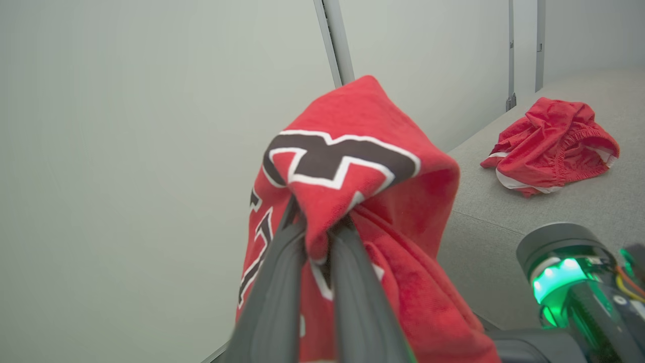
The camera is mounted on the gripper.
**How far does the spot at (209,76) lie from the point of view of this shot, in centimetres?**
From the lens, the spot at (209,76) is about 52.0 centimetres away.

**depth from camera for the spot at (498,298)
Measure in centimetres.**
The camera is separated from the spot at (498,298) by 43.5 centimetres.

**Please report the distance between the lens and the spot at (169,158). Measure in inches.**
The estimated depth of the spot at (169,158) from the camera is 20.1 inches.

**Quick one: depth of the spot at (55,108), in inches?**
Along the camera's viewing axis, the spot at (55,108) is 15.5 inches out.

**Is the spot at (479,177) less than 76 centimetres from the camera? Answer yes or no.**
Yes

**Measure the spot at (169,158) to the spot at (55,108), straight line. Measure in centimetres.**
Measured point to point, the spot at (169,158) and the spot at (55,108) are 19.3 centimetres apart.

